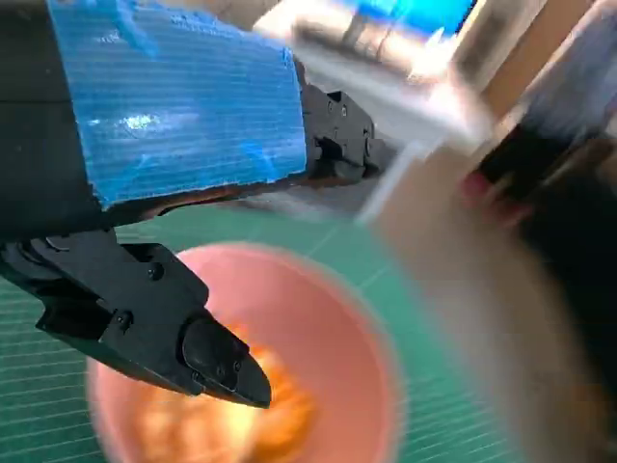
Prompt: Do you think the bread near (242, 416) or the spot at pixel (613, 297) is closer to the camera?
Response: the bread near (242, 416)

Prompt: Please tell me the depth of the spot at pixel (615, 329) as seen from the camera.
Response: 1103 millimeters

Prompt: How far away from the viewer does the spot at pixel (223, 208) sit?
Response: 403 millimeters

